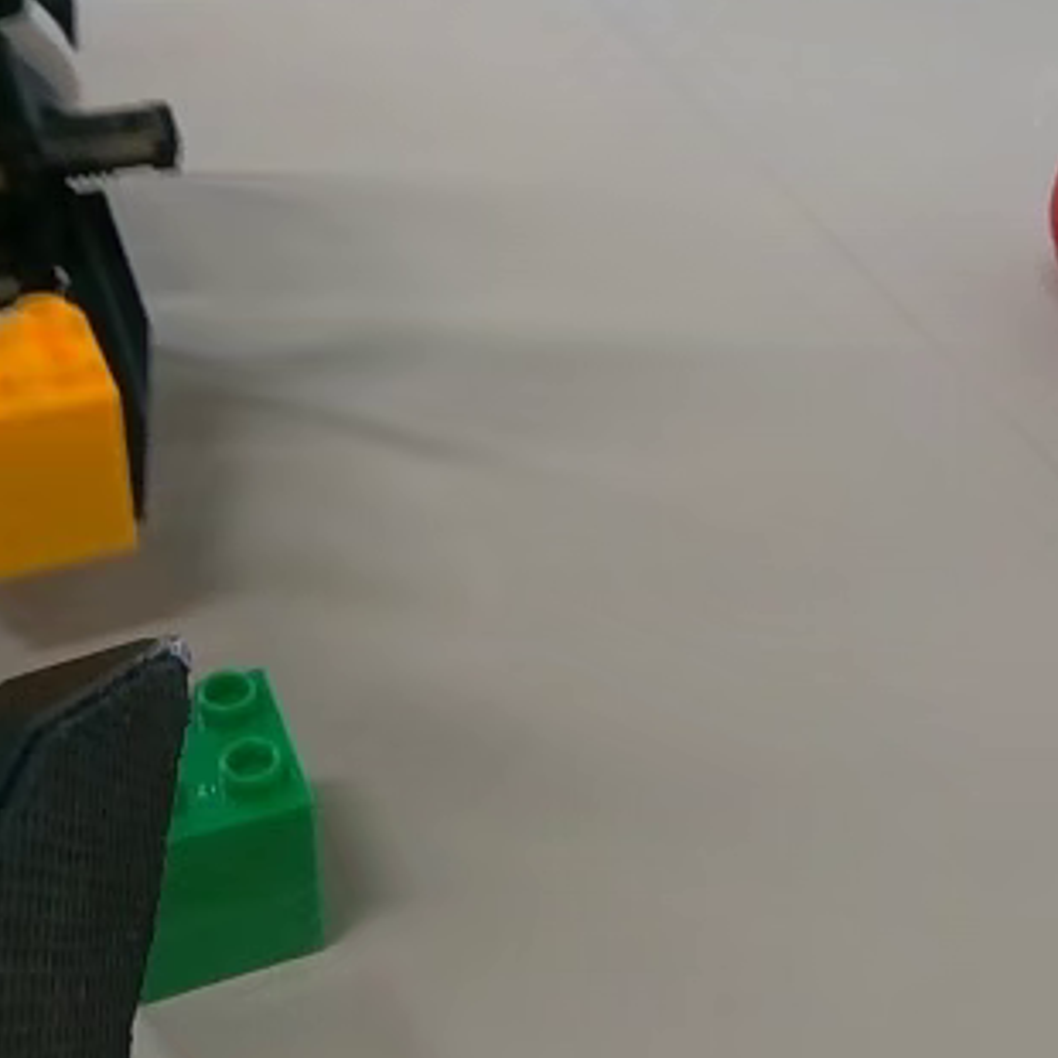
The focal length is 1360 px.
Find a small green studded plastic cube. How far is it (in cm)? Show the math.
Pixel: (244, 885)
Edges: (231, 974), (276, 697)
Apparent size = sqrt((276 - 231)^2 + (974 - 697)^2) = 281 px
Real size: about 4.7 cm
Depth = focal length * real size / apparent size = 1360 * 4.7 / 281 = 22.7 cm
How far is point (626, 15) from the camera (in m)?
0.641
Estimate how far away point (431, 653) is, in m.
0.286
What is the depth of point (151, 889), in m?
0.093
